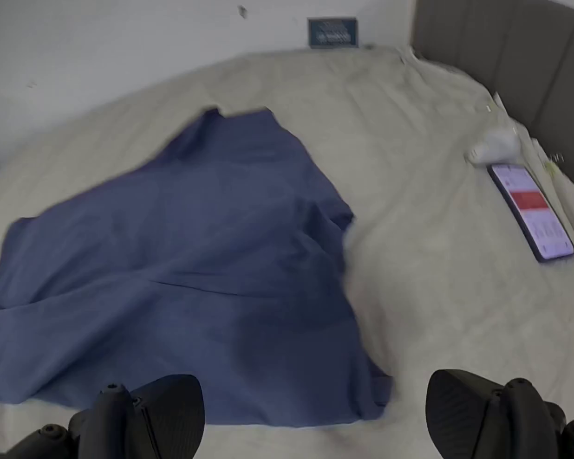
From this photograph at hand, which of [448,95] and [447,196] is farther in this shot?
[448,95]

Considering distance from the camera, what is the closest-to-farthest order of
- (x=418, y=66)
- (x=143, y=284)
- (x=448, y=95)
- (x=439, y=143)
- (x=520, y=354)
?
(x=520, y=354), (x=143, y=284), (x=439, y=143), (x=448, y=95), (x=418, y=66)

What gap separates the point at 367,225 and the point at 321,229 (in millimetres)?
51

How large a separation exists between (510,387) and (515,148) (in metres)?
0.414

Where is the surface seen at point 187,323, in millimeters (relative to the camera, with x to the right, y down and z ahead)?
(-94, 85, 226)

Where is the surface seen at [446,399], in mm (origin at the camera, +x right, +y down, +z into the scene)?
(60, 65, 75)

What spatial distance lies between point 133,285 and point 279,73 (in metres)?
0.592

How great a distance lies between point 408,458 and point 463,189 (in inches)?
12.01

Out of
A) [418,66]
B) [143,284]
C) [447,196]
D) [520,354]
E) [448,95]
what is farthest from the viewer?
[418,66]

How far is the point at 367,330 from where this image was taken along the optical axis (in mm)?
205

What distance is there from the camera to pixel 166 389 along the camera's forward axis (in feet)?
0.248

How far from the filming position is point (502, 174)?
28.6cm

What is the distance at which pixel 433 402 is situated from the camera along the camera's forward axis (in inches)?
3.29

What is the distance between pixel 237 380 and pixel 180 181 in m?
0.265

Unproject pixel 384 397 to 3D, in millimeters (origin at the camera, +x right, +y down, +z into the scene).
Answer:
(72, 128, 163)

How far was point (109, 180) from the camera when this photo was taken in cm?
40.0

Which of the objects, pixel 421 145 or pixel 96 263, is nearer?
pixel 96 263

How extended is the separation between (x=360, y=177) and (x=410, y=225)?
3.56 inches

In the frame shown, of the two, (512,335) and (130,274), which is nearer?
(512,335)

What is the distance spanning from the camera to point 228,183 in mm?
328

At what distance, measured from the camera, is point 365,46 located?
2.592ft

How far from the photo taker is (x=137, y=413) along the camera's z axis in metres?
0.057

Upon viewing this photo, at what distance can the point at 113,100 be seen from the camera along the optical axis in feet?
2.749
